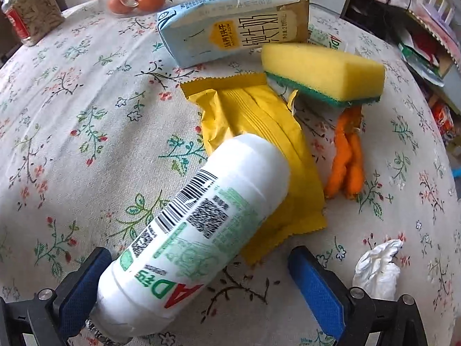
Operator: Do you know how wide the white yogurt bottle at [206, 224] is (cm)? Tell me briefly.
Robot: The physical width of the white yogurt bottle at [206, 224] comes out to 3.1 cm.
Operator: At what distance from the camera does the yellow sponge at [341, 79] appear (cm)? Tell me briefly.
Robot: The yellow sponge at [341, 79] lies at roughly 8.8 cm from the camera.
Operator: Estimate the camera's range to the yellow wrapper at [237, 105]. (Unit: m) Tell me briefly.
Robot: Measured from the camera, the yellow wrapper at [237, 105] is 0.132 m away.
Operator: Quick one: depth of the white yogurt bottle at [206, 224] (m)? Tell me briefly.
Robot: The distance from the camera to the white yogurt bottle at [206, 224] is 0.074 m.
